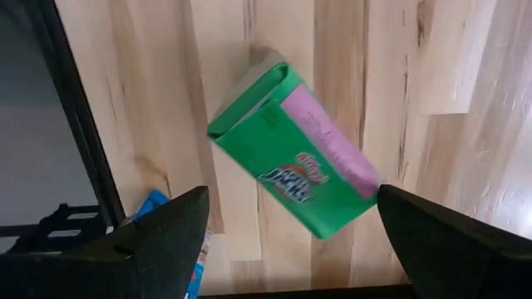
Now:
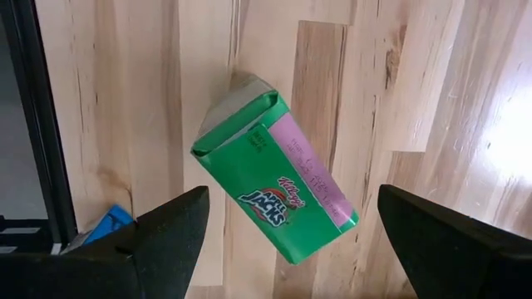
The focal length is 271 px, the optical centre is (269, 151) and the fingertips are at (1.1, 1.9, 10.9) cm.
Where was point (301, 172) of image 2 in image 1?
[320, 146]
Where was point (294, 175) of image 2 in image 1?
[313, 150]
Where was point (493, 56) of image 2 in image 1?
out of view
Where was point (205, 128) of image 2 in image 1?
[221, 109]
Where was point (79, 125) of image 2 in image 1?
[111, 116]
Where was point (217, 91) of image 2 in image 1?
[236, 70]
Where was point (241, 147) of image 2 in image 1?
[255, 125]
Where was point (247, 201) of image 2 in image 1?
[267, 180]
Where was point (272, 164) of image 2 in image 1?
[288, 140]
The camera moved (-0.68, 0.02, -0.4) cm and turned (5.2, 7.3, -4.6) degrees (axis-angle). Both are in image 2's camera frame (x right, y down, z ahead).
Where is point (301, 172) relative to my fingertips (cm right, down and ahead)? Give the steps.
In image 1: (320, 146)
Lens distortion: small
Corrected for the turn = (320, 146) rotated by (-5.2, -7.3, 4.6) degrees = (284, 173)
Parallax in x = 284 - 301 = -17 px
Pixels from centre = 284 - 269 = 15 px
Depth = (focal length * move right - pixels from centre * move ahead) / parallax = (271 * (-0.68) - 15 * (-0.4)) / (-17) = (-184.28 - (-6)) / (-17) = -178.28 / (-17) = 10.5 cm
Right of the camera = (x - centre x) * depth / focal length = (301 - 269) * 10.5 / 271 = 1.2 cm
Down from the camera = (y - centre y) * depth / focal length = (172 - 151) * 10.5 / 271 = 0.8 cm
From the fingertips = (right, down, depth) - fingertips = (1.2, 0.8, 10.5) - (1.1, 1.9, 10.9) = (0.1, -1.1, -0.4) cm
Would closing now pinch that exact spot? maybe
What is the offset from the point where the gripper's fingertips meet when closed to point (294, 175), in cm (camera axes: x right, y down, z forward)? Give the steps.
In image 1: (313, 150)
Lens distortion: small
Corrected for the turn = (313, 150) rotated by (-5.2, -7.3, 4.6) degrees = (277, 177)
Parallax in x = 277 - 294 = -17 px
Pixels from centre = 277 - 269 = 8 px
Depth = (focal length * move right - pixels from centre * move ahead) / parallax = (271 * (-0.68) - 8 * (-0.4)) / (-17) = (-184.28 - (-3.2)) / (-17) = -181.08 / (-17) = 10.7 cm
Right of the camera = (x - centre x) * depth / focal length = (294 - 269) * 10.7 / 271 = 1.0 cm
Down from the camera = (y - centre y) * depth / focal length = (175 - 151) * 10.7 / 271 = 0.9 cm
From the fingertips = (right, down, depth) - fingertips = (1.0, 0.9, 10.7) - (1.1, 1.9, 10.9) = (-0.1, -1.0, -0.2) cm
Would closing now pinch that exact spot? yes
